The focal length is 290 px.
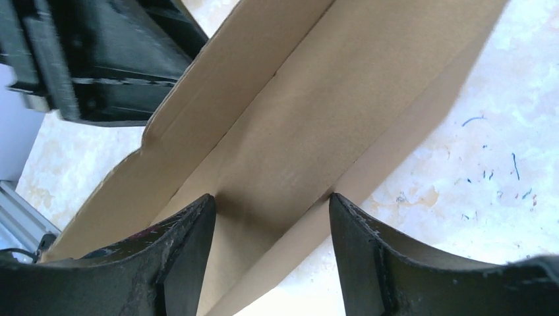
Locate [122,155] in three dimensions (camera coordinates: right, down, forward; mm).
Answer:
(-252, -8, 453)

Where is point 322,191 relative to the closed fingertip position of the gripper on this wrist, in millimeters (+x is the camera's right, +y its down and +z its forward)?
(24, -6, -17)

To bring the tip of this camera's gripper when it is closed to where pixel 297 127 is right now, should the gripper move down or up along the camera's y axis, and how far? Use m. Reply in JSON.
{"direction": "up", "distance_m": 0.036}

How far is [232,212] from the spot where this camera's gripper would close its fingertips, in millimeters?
22

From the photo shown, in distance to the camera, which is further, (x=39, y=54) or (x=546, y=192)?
(x=546, y=192)

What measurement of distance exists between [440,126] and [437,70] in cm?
19.1

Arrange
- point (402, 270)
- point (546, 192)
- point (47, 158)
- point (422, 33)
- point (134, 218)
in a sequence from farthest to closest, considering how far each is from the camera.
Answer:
point (47, 158)
point (546, 192)
point (134, 218)
point (422, 33)
point (402, 270)

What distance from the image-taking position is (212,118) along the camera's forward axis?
0.141 metres

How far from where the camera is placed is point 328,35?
0.139 metres

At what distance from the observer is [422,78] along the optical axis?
0.393ft

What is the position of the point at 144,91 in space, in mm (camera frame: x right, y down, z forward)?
(-68, -35, 143)

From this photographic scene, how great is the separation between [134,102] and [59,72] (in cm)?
3.3

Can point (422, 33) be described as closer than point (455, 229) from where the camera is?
Yes

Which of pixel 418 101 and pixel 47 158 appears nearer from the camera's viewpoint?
pixel 418 101

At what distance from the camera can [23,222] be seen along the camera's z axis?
0.528m

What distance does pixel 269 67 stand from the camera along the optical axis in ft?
0.467

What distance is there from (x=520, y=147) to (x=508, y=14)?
132 millimetres

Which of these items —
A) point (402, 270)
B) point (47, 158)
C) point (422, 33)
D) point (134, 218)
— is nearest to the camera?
point (402, 270)

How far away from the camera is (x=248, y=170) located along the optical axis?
147 mm

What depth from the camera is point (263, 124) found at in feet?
0.481

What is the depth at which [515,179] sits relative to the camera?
25.3 cm

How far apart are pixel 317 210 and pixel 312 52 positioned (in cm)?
8.0

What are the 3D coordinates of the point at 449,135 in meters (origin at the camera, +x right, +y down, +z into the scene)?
(0.167, -0.024, 0.279)

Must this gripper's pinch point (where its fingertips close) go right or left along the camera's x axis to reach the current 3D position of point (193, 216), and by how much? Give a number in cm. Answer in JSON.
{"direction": "left", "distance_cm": 2.9}

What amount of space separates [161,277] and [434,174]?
274 millimetres

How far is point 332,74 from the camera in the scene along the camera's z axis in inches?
5.36

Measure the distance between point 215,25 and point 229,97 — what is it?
0.335 metres
